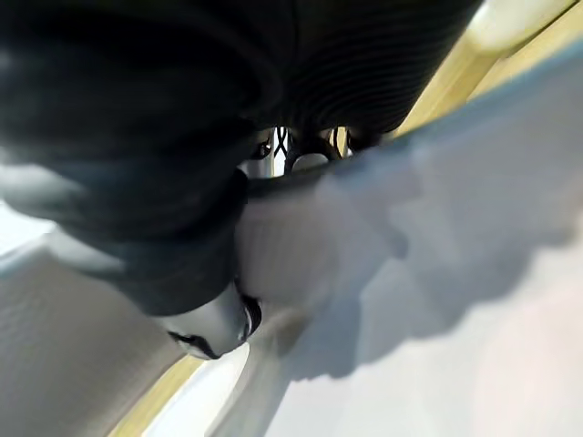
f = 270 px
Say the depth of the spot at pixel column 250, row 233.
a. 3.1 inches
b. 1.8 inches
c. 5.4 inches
a
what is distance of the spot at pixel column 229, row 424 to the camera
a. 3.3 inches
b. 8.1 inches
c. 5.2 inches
a
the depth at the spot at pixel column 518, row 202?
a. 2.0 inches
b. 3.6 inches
b
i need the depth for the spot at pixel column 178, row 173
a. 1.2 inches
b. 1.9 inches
b
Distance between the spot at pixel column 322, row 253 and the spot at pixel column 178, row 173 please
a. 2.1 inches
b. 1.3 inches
a
